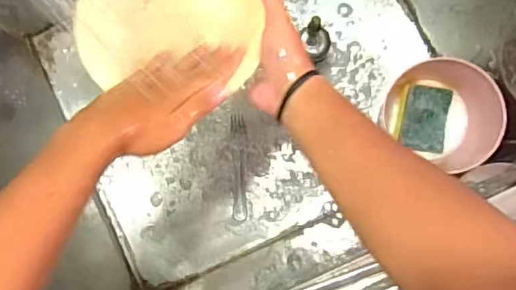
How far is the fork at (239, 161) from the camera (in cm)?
88.5
